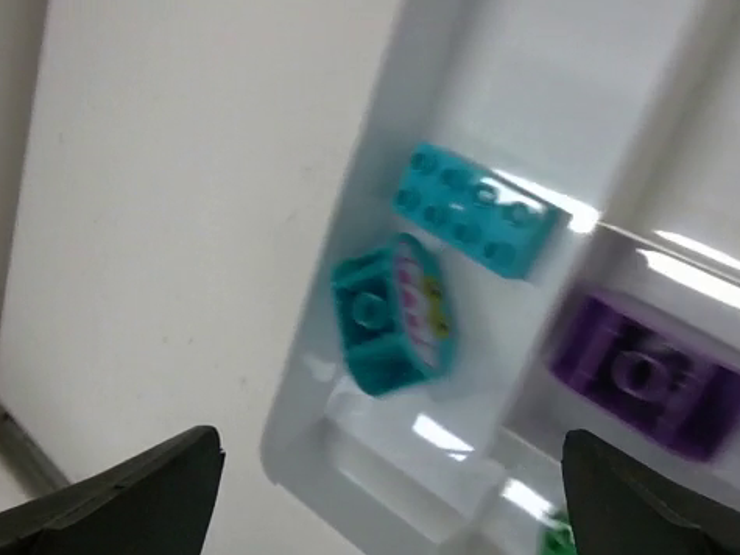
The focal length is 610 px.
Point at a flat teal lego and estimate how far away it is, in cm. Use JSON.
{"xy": [477, 211], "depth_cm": 23.8}
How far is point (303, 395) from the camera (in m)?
0.295
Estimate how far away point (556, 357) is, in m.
0.209
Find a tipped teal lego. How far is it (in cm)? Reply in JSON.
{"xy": [391, 315], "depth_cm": 24.1}
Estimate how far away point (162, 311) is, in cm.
39.1
